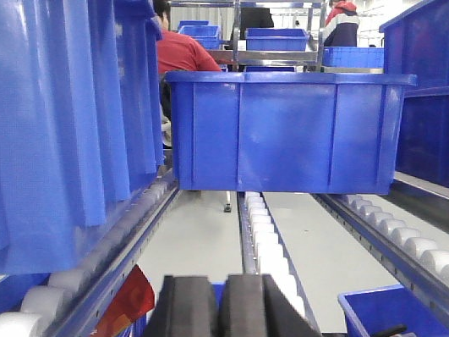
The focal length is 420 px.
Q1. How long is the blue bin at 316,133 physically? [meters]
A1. I'd guess 0.320 m.

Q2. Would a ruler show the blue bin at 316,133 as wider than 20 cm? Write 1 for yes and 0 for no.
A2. 0

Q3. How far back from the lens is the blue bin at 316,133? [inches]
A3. Roughly 23.9 in from the viewpoint.

